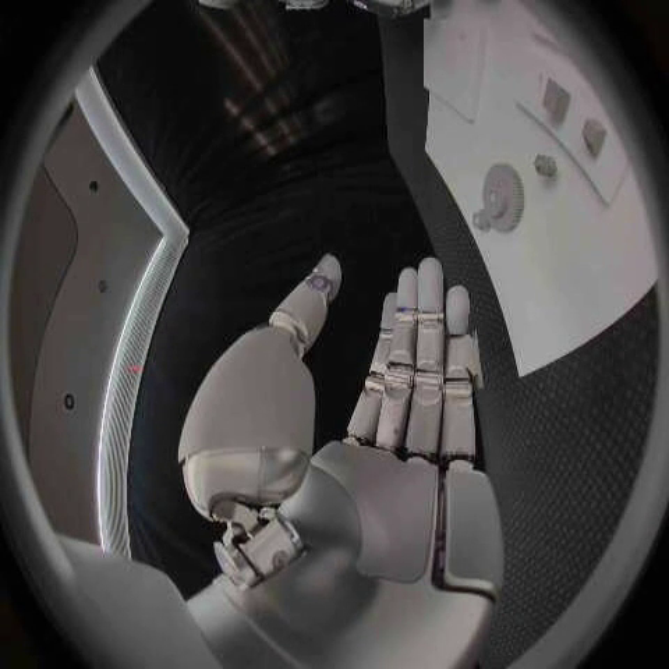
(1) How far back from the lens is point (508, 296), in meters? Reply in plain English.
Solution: In camera coordinates, point (508, 296) has a depth of 0.176 m.
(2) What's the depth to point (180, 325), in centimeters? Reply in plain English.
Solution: Point (180, 325) appears at a camera distance of 101.1 cm.
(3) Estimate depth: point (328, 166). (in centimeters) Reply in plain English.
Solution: In camera coordinates, point (328, 166) has a depth of 109.1 cm.
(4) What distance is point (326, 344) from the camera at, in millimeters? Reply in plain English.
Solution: The estimated depth of point (326, 344) from the camera is 775 mm.
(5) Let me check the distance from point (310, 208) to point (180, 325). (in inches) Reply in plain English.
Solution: distance from point (310, 208) to point (180, 325) is roughly 41.2 in
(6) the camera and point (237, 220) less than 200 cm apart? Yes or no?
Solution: yes
